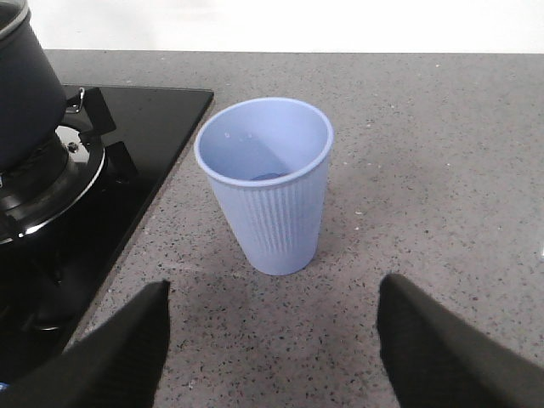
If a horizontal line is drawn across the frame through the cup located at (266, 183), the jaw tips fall below it.
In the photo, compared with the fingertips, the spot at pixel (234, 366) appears lower.
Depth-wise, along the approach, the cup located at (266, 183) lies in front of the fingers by 10.8 centimeters.
